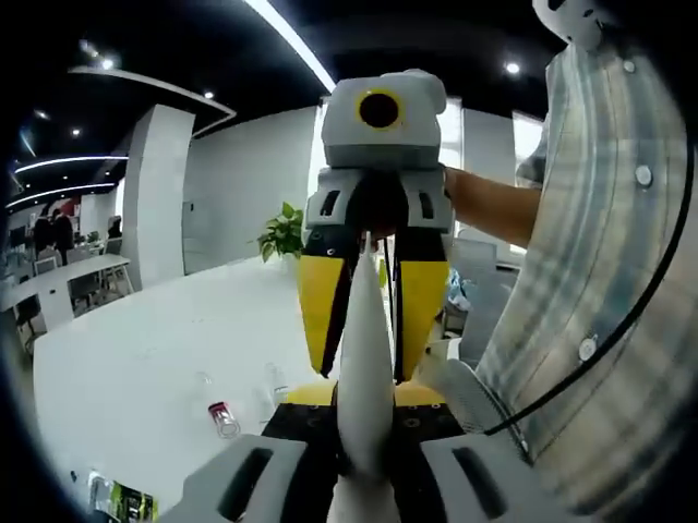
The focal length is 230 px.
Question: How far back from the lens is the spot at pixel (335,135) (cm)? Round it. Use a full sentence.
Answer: The distance from the camera to the spot at pixel (335,135) is 12 centimetres.

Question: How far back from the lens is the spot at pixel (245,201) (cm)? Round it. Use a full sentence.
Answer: The distance from the camera to the spot at pixel (245,201) is 266 centimetres.

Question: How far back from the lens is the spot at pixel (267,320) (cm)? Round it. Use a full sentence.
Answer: The distance from the camera to the spot at pixel (267,320) is 67 centimetres.

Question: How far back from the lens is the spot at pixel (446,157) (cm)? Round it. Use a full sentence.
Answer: The distance from the camera to the spot at pixel (446,157) is 221 centimetres.

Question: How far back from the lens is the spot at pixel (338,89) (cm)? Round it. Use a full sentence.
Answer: The distance from the camera to the spot at pixel (338,89) is 10 centimetres.

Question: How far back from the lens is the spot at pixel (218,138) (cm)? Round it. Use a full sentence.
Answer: The distance from the camera to the spot at pixel (218,138) is 256 centimetres.

